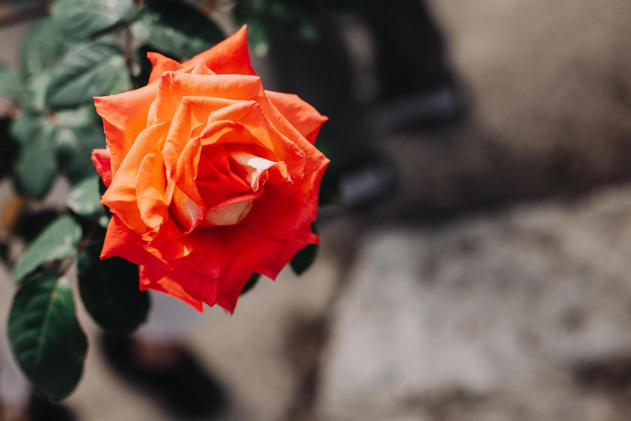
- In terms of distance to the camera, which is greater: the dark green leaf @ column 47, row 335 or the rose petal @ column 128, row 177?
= dark green leaf
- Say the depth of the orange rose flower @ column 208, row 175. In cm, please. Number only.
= 24.0
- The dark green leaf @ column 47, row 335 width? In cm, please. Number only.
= 3.2
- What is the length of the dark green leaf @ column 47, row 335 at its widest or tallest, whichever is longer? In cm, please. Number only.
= 5.6
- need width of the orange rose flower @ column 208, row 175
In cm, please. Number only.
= 9.3
